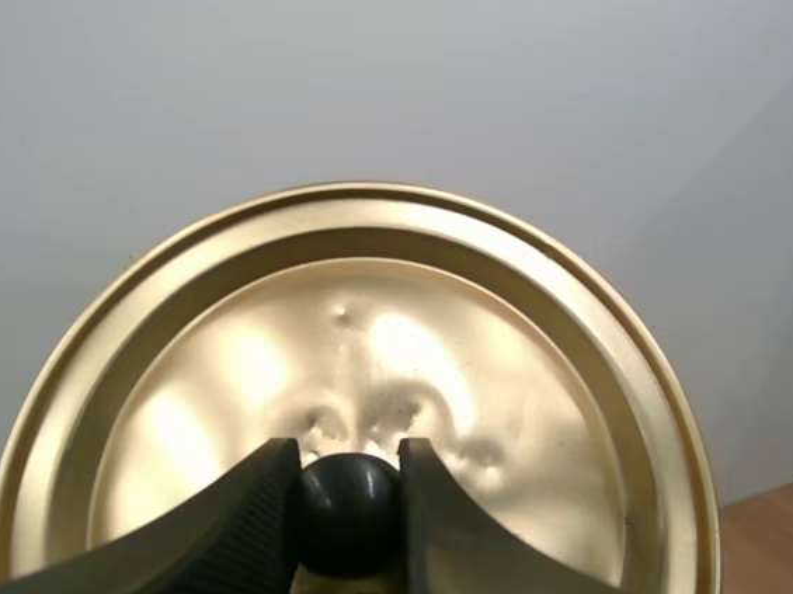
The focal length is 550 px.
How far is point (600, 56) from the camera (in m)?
0.440
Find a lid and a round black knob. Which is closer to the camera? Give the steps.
Lid: at (347, 318), depth ≈ 15.5 cm
Round black knob: at (344, 504), depth ≈ 11.3 cm
Compare the depths: 11.3 < 15.5
Answer: round black knob
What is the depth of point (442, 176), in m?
0.430
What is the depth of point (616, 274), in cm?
52.1
